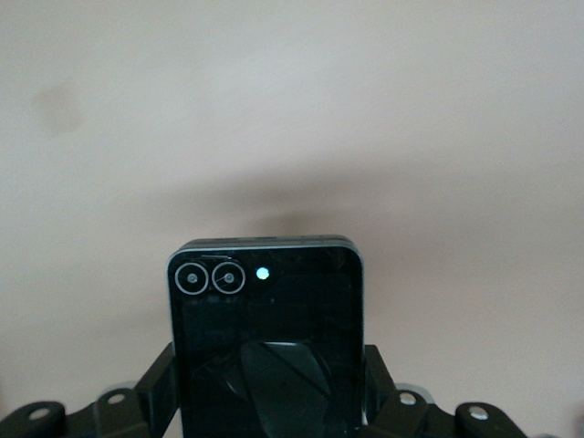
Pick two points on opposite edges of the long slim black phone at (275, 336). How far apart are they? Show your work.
Actual size ~ 7.2 cm
Endpoints: (173, 338), (362, 336)
Size in the image = sqrt((362 - 173)**2 + (338 - 336)**2) = 189 px
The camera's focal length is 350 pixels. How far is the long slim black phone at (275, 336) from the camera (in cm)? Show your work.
Depth = focal length * actual size / size in the image = 350 * 7.2 / 189 = 13.3 cm
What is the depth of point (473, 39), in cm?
24.3
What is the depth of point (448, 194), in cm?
27.0
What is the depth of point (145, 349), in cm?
28.7
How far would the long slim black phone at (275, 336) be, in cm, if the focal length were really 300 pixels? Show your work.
Depth = focal length * actual size / size in the image = 300 * 7.2 / 189 = 11.4 cm
